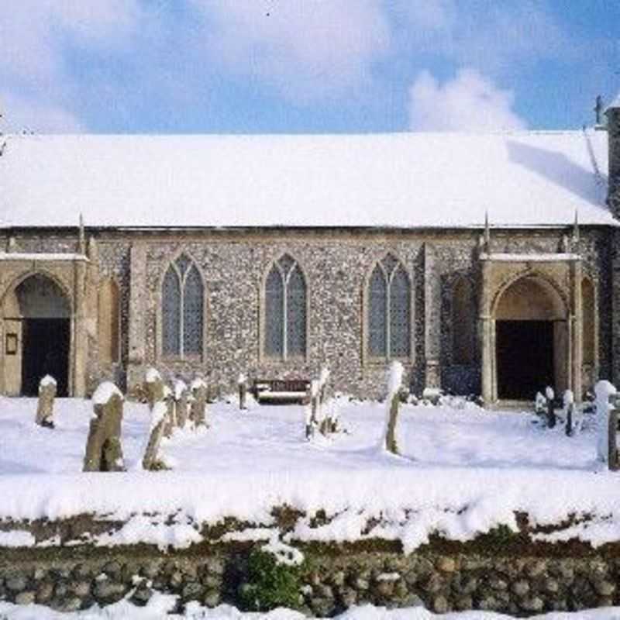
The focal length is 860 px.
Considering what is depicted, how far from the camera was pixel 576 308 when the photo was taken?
26.1 meters

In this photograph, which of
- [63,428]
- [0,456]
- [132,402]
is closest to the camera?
[0,456]

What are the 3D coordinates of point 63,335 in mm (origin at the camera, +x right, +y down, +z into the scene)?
(-9052, 924, 31469)

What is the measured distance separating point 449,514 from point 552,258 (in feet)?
58.2

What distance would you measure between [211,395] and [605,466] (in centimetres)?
1623

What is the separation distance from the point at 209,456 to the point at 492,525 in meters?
6.01

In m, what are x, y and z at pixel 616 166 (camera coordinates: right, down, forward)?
(9.90, -4.64, 27.72)

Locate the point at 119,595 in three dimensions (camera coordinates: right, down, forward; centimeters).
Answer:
(-213, 320, 960)

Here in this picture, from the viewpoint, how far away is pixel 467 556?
9.80 m

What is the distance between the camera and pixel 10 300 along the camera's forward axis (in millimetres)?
27859

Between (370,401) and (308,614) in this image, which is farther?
(370,401)

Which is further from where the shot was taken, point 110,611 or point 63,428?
point 63,428

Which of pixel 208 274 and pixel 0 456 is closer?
pixel 0 456

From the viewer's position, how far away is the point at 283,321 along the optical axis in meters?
28.1

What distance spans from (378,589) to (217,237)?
63.8 feet

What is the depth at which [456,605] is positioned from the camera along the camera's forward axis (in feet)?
31.8

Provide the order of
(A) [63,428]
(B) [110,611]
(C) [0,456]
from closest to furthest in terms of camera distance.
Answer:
1. (B) [110,611]
2. (C) [0,456]
3. (A) [63,428]

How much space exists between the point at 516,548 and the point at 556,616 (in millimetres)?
823

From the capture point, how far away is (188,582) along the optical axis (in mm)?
9633

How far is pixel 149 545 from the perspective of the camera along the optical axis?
9.67m

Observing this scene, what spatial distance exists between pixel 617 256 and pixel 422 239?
20.1 ft

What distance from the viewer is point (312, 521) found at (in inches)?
386

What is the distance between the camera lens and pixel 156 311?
28.2 meters
